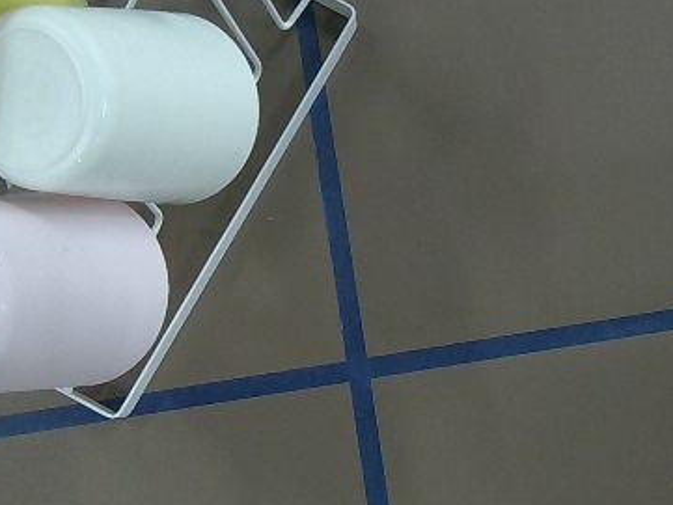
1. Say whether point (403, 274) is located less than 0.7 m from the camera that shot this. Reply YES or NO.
YES
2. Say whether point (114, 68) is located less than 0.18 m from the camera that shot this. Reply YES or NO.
NO
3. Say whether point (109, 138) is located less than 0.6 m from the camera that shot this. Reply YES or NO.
YES
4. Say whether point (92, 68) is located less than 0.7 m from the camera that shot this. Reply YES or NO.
YES
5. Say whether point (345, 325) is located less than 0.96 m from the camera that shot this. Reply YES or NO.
YES
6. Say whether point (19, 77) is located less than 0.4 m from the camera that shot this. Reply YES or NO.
YES
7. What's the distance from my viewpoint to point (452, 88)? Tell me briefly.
Roughly 0.427 m from the viewpoint.
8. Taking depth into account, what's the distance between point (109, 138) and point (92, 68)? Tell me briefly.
About 0.022 m, straight-line.
